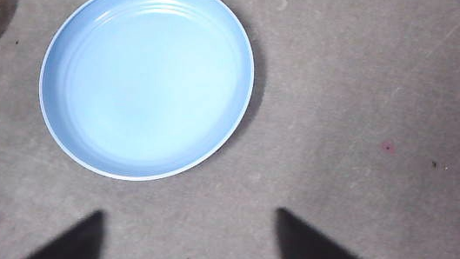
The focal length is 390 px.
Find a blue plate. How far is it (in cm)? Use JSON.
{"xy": [145, 84], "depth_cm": 37.7}
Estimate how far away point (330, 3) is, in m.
0.384
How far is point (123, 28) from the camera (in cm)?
39.5
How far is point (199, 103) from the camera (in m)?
0.365
